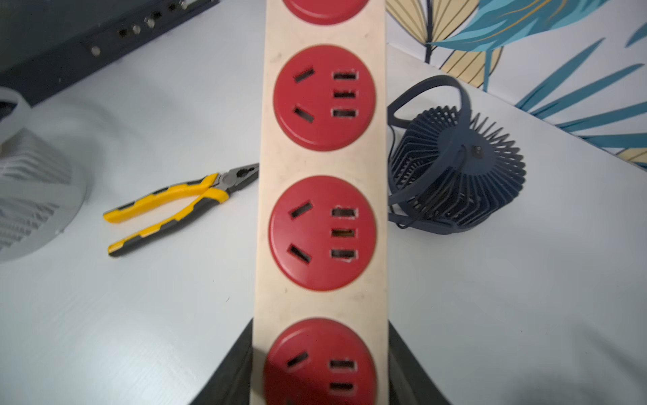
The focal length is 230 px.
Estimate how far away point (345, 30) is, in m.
0.084
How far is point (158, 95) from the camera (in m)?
0.339
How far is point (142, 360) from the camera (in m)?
0.203
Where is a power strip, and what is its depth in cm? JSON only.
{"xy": [320, 341], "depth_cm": 7.2}
